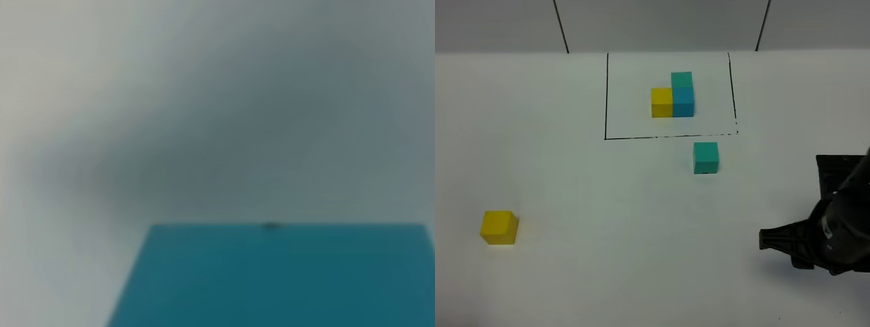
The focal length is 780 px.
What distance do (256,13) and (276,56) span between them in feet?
0.037

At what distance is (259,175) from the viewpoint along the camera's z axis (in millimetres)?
202

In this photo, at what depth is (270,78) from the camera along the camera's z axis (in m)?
0.198

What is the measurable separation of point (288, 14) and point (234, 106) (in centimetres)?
2.6

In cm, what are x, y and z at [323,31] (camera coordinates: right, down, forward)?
(2.7, -3.3, 19.6)

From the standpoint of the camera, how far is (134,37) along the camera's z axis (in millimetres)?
195

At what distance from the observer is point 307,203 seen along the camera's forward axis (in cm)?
20.3

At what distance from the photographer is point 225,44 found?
0.196m

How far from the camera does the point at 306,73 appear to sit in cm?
19.8

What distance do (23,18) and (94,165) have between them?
0.127ft

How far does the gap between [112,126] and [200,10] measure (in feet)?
0.118

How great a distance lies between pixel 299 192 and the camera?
7.98 inches

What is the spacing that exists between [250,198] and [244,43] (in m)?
0.040

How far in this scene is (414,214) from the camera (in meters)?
0.205

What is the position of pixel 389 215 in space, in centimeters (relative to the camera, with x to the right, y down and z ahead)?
(4.6, 1.4, 20.5)

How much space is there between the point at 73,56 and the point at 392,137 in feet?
0.271

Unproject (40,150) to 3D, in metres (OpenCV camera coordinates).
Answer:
(-0.044, -0.003, 0.199)

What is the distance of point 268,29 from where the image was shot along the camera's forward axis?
19.6 cm
